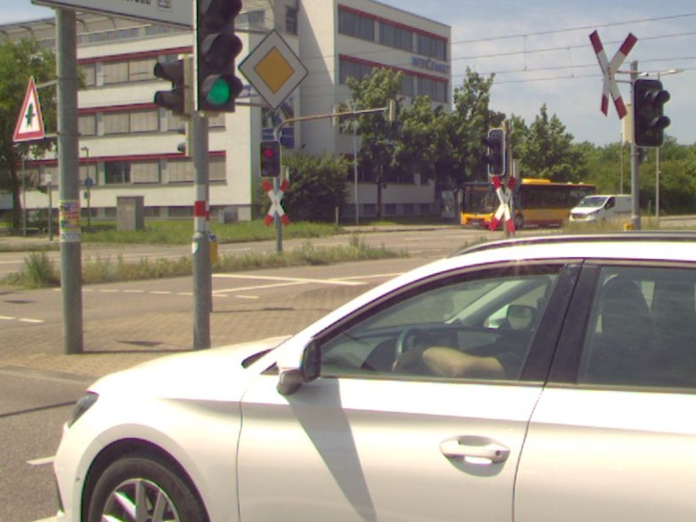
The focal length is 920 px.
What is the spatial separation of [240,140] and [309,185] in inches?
208

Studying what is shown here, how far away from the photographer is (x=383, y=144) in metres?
57.1

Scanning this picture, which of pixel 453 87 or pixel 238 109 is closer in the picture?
pixel 238 109

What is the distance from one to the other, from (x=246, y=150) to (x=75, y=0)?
152 ft

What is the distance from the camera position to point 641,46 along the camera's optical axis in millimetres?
15470

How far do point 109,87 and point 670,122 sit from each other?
5306 cm

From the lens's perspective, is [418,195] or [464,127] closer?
[464,127]

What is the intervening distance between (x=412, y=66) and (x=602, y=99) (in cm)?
5731

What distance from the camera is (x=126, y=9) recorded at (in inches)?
423

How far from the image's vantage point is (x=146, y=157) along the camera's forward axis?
198 feet

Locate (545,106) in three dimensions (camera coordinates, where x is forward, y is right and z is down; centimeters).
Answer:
(7261, 1586, -1188)

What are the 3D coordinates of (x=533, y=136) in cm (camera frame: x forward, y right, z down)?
(7313, 1499, -967)

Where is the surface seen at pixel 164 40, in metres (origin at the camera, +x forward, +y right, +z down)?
(59.05, -11.63, -13.56)

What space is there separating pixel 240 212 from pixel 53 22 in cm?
2400

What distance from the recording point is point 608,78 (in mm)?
13450

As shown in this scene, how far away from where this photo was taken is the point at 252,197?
5625 cm

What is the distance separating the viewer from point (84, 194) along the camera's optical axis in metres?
63.2

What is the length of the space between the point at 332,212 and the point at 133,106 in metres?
15.6

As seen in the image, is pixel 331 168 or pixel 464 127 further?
pixel 464 127

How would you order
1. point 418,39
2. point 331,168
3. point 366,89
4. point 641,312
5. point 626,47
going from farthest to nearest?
point 418,39
point 366,89
point 331,168
point 626,47
point 641,312

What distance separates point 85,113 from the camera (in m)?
63.0

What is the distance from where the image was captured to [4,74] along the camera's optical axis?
4918 centimetres

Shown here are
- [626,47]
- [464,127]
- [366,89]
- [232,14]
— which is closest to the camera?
[232,14]
